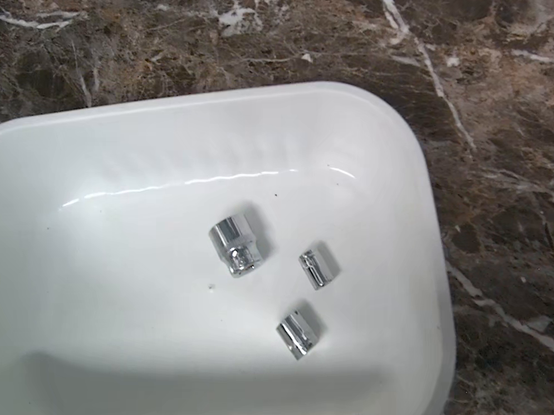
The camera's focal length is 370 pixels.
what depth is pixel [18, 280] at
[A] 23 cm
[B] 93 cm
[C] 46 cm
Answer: A
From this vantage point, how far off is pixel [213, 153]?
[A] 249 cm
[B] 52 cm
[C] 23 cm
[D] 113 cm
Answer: C
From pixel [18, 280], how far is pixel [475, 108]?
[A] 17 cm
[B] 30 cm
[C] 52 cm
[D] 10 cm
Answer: B
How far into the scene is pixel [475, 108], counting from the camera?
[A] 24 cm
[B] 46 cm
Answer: A
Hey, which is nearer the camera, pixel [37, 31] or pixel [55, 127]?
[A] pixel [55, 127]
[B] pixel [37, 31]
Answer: A
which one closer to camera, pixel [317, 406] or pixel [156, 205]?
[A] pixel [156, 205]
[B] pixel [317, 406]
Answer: B
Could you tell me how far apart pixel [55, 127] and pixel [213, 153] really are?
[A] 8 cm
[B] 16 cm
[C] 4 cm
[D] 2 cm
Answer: A
